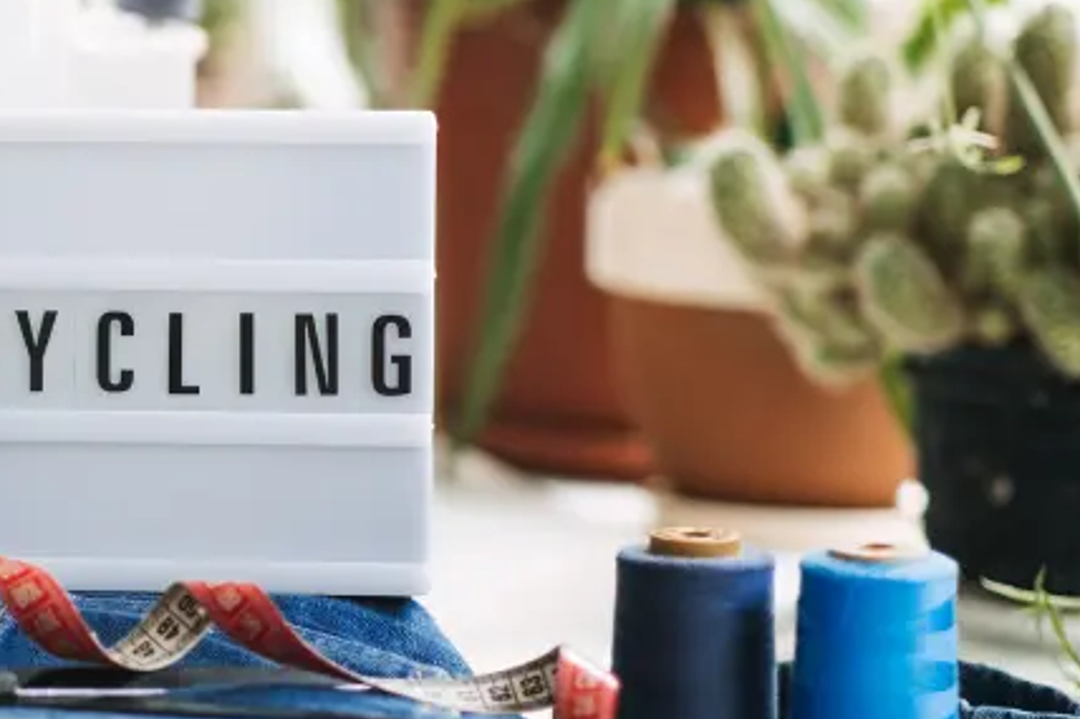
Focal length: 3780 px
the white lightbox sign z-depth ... 125 centimeters.
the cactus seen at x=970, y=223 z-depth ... 145 centimeters.
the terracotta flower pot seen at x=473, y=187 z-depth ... 196 centimeters.
